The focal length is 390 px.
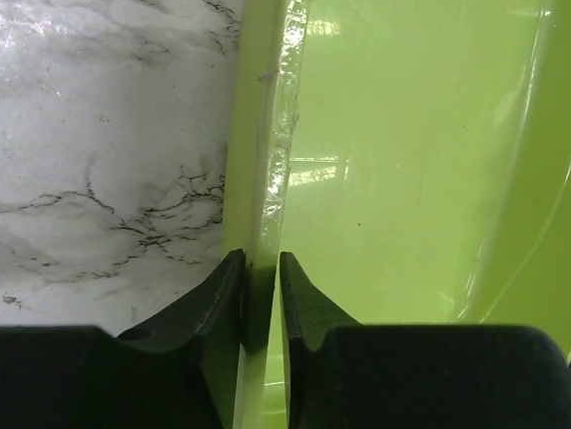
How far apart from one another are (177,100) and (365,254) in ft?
0.51

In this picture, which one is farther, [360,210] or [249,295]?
[360,210]

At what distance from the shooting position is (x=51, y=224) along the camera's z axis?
0.16 meters

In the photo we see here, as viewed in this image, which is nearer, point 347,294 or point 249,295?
point 249,295

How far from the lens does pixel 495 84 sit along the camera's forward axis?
26.9cm

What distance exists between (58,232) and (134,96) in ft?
0.22

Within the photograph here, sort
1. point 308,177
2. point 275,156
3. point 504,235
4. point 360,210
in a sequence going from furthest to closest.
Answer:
point 504,235 > point 360,210 > point 308,177 > point 275,156

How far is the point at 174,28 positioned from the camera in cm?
16.5

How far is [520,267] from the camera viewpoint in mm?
307

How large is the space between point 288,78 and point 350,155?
114mm

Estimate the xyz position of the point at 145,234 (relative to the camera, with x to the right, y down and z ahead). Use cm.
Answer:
(-6.7, 1.0, 18.6)

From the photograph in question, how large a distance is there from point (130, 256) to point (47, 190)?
0.05 meters

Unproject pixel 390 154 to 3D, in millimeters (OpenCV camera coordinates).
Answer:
(66, -37, 244)

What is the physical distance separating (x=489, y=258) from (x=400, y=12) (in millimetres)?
207

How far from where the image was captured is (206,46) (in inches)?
6.85

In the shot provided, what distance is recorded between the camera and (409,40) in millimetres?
225

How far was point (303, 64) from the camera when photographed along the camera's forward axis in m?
0.20

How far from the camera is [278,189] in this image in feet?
0.41

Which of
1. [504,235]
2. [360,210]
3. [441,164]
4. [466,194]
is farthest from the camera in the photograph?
[504,235]

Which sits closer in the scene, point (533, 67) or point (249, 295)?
point (249, 295)

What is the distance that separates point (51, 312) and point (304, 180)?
0.14 metres

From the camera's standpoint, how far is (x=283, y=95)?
0.12 meters

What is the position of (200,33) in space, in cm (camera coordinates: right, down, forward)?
(-3.8, -8.0, 17.1)
